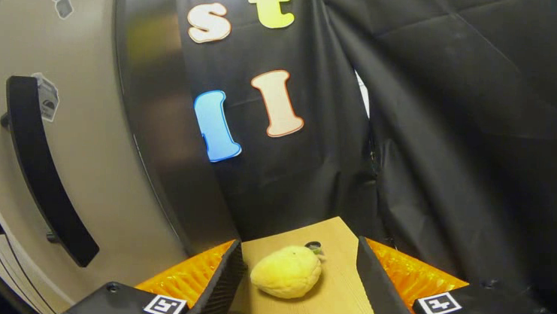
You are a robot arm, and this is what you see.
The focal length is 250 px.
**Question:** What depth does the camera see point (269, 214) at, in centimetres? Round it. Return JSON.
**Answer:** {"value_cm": 104}

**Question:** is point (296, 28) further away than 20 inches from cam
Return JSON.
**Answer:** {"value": true}

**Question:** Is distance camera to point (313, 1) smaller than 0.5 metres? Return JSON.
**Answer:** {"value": false}

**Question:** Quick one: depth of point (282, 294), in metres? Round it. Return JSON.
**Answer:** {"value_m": 0.49}

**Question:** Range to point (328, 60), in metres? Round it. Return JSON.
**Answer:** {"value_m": 0.97}

